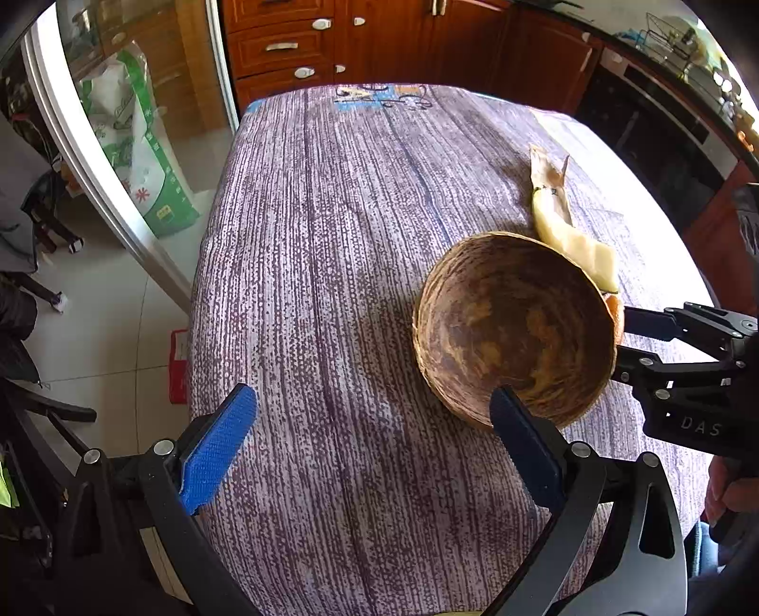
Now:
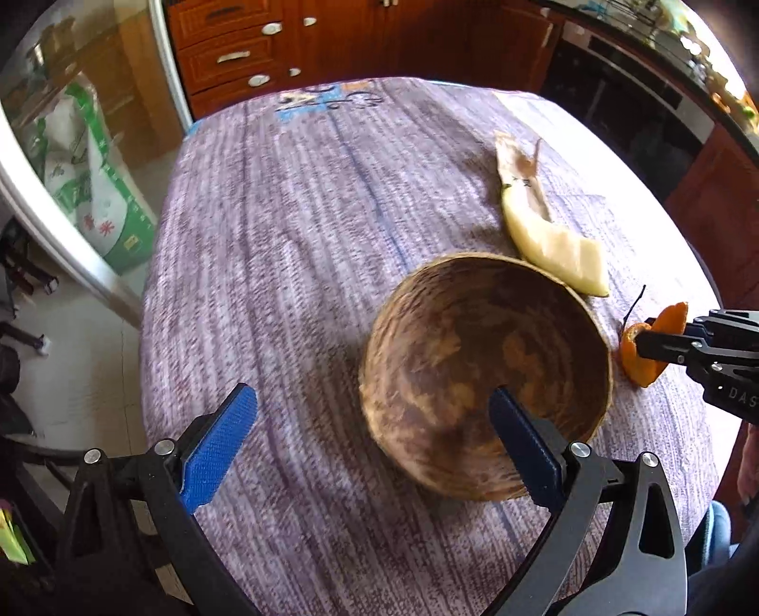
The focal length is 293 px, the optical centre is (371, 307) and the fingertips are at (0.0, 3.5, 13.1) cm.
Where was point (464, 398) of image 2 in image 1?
[491, 356]
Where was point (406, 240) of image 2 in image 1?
[450, 223]
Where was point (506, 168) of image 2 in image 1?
[538, 177]
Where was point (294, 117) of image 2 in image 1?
[352, 109]
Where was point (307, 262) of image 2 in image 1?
[365, 229]
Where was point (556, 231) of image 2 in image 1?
[576, 233]
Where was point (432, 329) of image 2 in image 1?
[470, 294]
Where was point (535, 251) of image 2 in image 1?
[557, 247]
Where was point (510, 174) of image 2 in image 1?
[540, 182]
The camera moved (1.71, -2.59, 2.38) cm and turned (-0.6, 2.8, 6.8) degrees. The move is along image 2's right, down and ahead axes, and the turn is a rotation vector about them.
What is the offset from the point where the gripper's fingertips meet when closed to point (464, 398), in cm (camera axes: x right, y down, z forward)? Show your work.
In image 1: (491, 356)
Lens distortion: too large to triangulate
Depth ~ 12.8 cm
Right of the camera ~ 4.4 cm
Down from the camera ~ 4.3 cm
Offset = (right, down, depth) - fingertips = (4.4, 4.3, 12.8) - (0.0, 3.5, 13.1) = (4.4, 0.8, -0.3) cm
If I closed now, would that point be between the fingertips? maybe
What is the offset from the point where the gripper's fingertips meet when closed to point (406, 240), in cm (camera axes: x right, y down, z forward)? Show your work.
In image 1: (450, 223)
Lens distortion: too large to triangulate
Depth ~ 16.9 cm
Right of the camera ~ 2.1 cm
Down from the camera ~ -4.0 cm
Offset = (right, down, depth) - fingertips = (2.1, -4.0, 16.9) - (0.0, 3.5, 13.1) = (2.1, -7.5, 3.8) cm
If I closed now, would that point be between the fingertips? no
